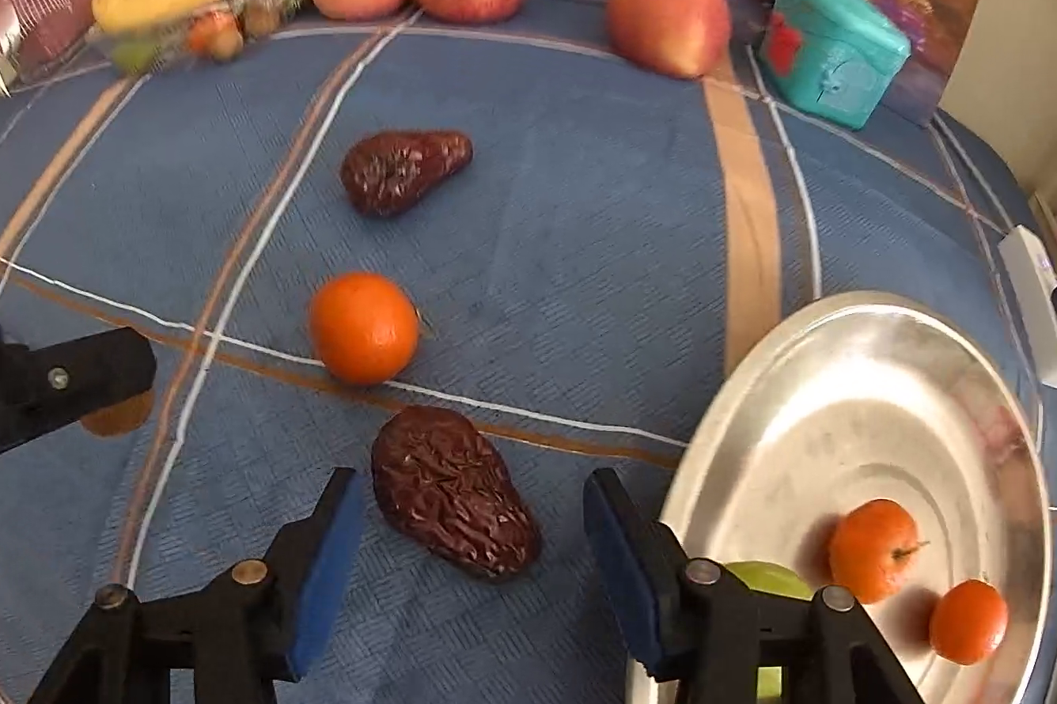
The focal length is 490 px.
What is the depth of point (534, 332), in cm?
17.0
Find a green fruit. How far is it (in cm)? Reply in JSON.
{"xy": [770, 578], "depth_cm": 10.4}
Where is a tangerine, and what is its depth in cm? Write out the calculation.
Position in the image: (362, 326)
Endpoints: (326, 282), (399, 373)
Size in pixels = √((399 - 326)² + (373 - 282)²) = 117 px
Real size ≈ 3.7 cm
Depth = focal length × real size / size in pixels = 490 × 3.7 / 117 = 15.5 cm
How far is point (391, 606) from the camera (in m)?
0.134
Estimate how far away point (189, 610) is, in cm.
6.5
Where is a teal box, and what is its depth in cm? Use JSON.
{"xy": [831, 45], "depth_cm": 18.1}
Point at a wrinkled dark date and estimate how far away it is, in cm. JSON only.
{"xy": [452, 490], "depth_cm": 12.2}
